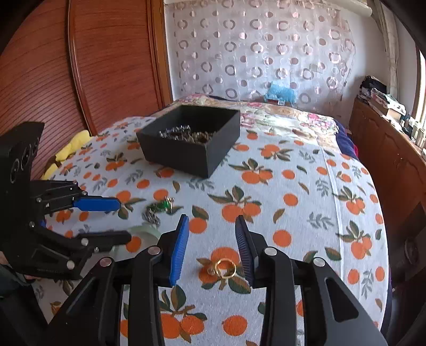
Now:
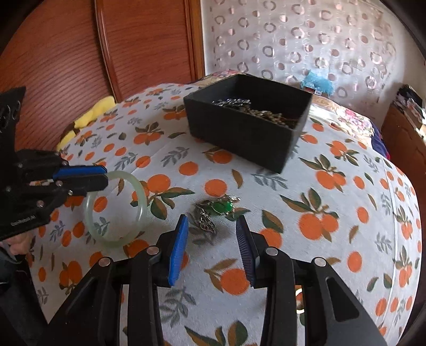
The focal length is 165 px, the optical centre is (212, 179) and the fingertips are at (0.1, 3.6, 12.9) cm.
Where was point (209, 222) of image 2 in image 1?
[155, 217]
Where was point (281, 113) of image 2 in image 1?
[212, 132]
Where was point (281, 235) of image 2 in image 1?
[206, 221]
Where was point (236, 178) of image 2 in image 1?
[175, 186]
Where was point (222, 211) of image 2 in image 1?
[163, 209]
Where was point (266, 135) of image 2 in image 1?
[189, 152]
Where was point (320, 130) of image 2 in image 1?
[254, 139]
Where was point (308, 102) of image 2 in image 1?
[231, 118]
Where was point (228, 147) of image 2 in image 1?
[171, 165]
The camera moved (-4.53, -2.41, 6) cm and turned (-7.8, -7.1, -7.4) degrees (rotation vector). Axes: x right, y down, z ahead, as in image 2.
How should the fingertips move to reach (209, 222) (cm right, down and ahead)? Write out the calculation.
Match in image 1: (155, 217)
Lens distortion: small
Without the rotation = (155, 217) rotated by (7.8, 7.1, 7.4) degrees = (175, 187)
Shift in y = 187 - 222 = -35 px
Pixels from centre = 187 - 179 = 8 px
Depth = (focal length * move down - pixels from centre * move ahead) / shift = (165 * (-2.41) - 8 * 6) / (-35) = (-397.65 - 48) / (-35) = -445.65 / (-35) = 12.7 cm
Right of the camera = (x - centre x) * depth / focal length = (209 - 212) * 12.7 / 165 = -0.2 cm
Down from the camera = (y - centre y) * depth / focal length = (222 - 179) * 12.7 / 165 = 3.3 cm
From the fingertips = (right, down, depth) - fingertips = (-0.2, 3.3, 12.7) - (0.1, 3.6, 12.9) = (-0.3, -0.3, -0.2) cm
Between the fingers? yes
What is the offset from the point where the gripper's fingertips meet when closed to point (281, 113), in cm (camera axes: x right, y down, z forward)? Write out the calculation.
Match in image 1: (212, 132)
Lens distortion: too large to triangulate
Depth: about 21.1 cm
Right of the camera: about 10.1 cm
Down from the camera: about -9.6 cm
From the fingertips = (right, down, depth) - fingertips = (10.1, -9.6, 21.1) - (0.1, 3.6, 12.9) = (10.0, -13.2, 8.2) cm
Between the fingers? no
